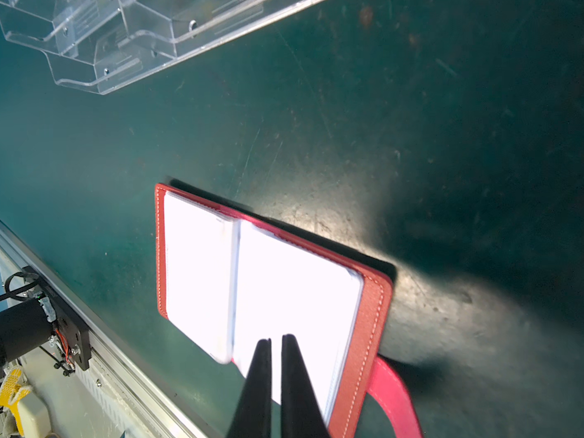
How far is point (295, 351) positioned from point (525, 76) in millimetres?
107

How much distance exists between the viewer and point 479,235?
108 mm

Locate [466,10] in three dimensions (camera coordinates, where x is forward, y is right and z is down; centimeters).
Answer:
(9.2, 5.6, -6.3)

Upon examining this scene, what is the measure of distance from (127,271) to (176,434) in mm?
157

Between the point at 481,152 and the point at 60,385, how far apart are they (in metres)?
0.67

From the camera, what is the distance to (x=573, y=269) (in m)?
0.10

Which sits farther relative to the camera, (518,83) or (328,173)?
(328,173)

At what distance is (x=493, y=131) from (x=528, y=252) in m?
0.04

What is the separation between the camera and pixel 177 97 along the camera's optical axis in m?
0.16

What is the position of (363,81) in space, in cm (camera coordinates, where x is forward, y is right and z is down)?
(11.2, 2.8, -5.1)

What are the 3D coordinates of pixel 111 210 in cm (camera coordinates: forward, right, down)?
(23.7, -16.5, -0.7)

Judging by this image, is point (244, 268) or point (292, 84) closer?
point (292, 84)

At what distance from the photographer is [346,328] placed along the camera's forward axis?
136 mm

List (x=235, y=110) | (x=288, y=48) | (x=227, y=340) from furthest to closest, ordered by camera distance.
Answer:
(x=227, y=340) > (x=235, y=110) > (x=288, y=48)

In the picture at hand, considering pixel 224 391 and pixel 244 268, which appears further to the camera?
pixel 224 391

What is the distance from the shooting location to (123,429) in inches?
13.51

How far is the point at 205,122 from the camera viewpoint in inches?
6.18

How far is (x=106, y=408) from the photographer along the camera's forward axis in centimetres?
36.3

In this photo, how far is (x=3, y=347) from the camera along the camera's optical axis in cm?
32.0

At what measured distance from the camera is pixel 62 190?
283 mm

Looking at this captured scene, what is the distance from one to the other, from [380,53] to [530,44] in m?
0.04

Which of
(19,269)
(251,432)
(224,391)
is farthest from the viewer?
(19,269)

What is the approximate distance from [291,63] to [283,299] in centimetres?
11.0
